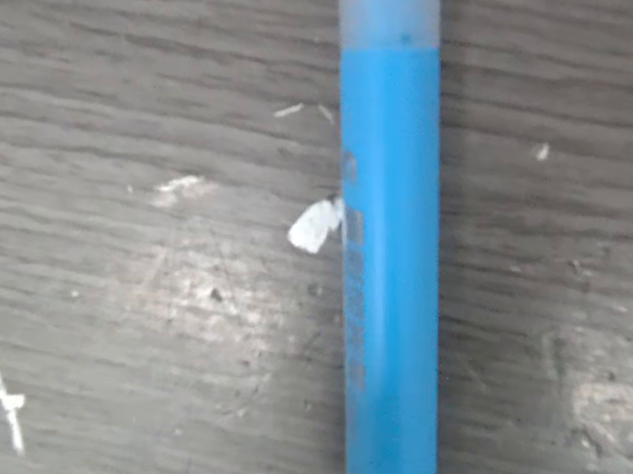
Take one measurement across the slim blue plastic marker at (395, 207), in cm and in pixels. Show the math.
Actual size ≈ 1.4 cm
Endpoints: (345, 207), (438, 207)
Size in pixels = 438 - 345 = 93 px
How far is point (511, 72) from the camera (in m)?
0.103
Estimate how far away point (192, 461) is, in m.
0.123
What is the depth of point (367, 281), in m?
0.097
